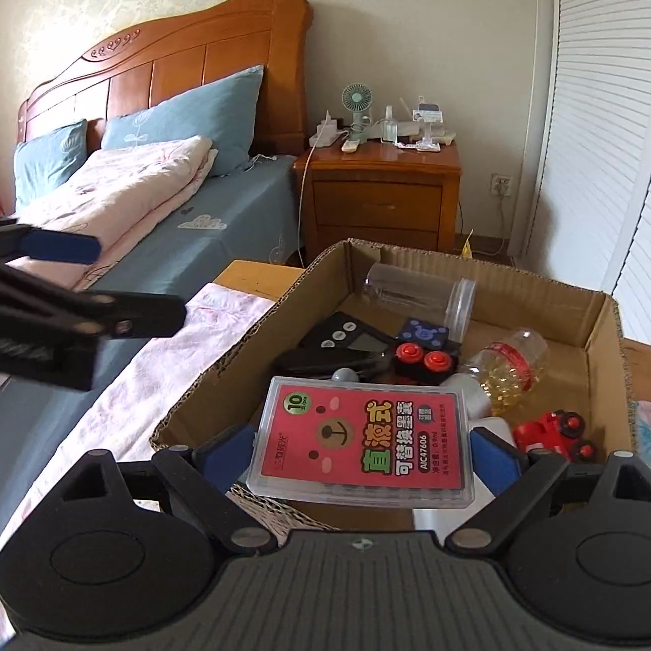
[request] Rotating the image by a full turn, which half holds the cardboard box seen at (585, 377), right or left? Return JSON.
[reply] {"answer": "right"}
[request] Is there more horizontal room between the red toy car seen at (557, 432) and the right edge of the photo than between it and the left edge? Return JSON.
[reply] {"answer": "no"}
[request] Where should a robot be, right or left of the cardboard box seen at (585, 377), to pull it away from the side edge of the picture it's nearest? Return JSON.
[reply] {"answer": "left"}
